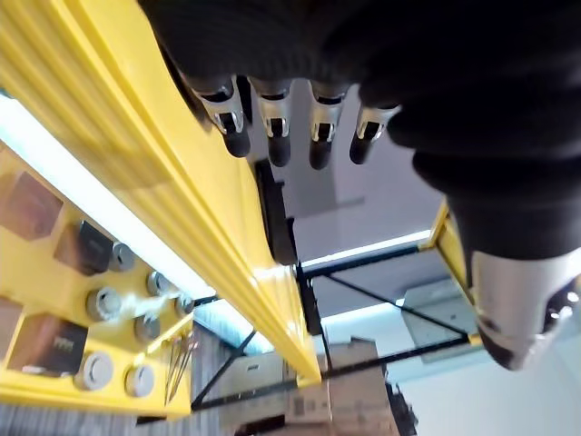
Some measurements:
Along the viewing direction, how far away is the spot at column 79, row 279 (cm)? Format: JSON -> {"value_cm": 64.1}
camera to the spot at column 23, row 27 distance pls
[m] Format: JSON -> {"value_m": 0.107}
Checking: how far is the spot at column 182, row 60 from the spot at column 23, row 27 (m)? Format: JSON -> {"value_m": 0.087}
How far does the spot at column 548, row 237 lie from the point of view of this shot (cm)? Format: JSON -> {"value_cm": 6.1}
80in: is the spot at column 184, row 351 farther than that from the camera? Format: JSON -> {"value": false}
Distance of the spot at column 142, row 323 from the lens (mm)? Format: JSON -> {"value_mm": 791}
